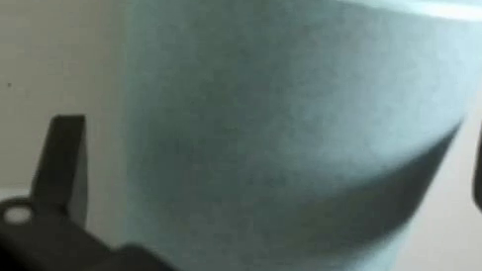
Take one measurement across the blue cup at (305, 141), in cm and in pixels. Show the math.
Actual span ≈ 6.2 cm
Edge pixels: (126, 103), (435, 169)
Span in the image = √((435 − 126)² + (169 − 103)²) = 316 px
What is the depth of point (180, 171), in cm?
14.2
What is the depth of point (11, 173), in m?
0.210
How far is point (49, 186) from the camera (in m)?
0.126
